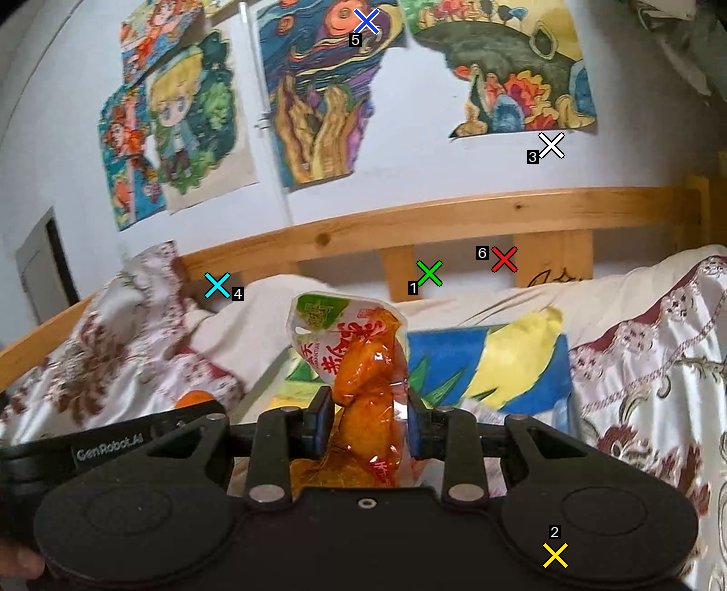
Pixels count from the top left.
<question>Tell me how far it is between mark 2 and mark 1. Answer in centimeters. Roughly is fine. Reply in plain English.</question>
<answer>47 cm or so.</answer>
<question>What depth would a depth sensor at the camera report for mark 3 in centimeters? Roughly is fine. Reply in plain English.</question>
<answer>About 40 cm.</answer>
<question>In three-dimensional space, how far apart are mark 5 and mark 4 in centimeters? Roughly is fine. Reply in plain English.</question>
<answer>54 cm</answer>
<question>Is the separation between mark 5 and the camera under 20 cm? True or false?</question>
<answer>False.</answer>
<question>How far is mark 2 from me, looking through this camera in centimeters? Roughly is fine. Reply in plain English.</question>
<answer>Approximately 4 cm.</answer>
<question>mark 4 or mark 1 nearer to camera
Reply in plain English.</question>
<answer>It looks like mark 1 is nearer.</answer>
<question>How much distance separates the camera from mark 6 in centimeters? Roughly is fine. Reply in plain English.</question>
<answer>That's 46 cm.</answer>
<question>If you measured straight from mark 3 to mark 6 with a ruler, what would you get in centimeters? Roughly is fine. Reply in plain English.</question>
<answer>I'd say 19 cm.</answer>
